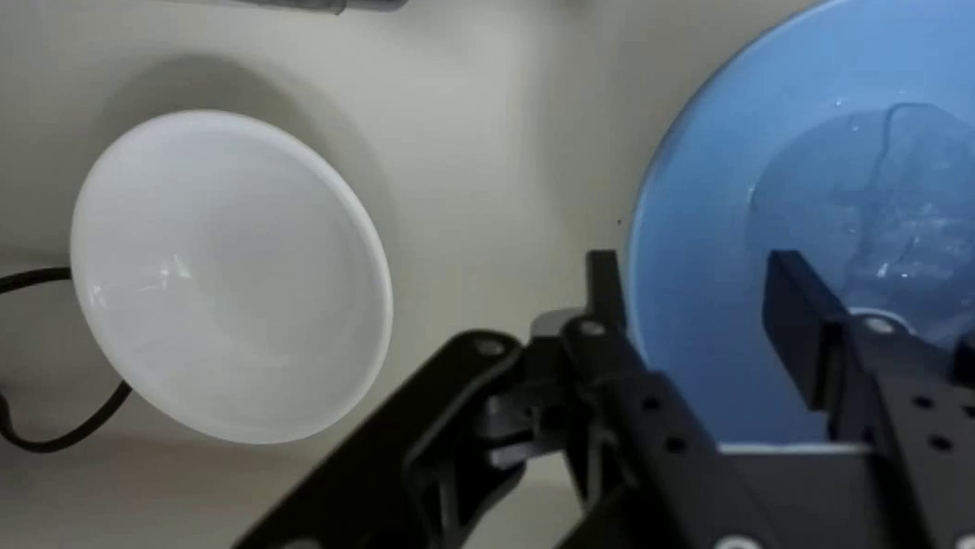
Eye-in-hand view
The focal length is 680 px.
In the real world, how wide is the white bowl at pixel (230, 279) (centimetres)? 13.9
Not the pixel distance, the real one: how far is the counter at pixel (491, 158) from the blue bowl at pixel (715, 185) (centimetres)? 9.4
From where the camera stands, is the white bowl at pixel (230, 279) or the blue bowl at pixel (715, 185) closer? blue bowl
